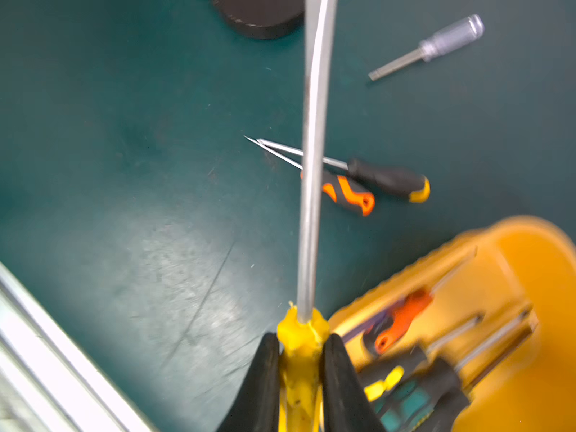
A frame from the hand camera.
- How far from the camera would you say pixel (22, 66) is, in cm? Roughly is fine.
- About 27 centimetres.
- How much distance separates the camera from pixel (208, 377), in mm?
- About 249 millimetres.
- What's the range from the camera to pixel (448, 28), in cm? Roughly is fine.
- About 31 centimetres.
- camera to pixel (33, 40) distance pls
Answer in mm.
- About 275 millimetres.
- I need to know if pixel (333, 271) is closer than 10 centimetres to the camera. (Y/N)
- N.
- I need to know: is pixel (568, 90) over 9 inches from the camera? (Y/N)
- Y.
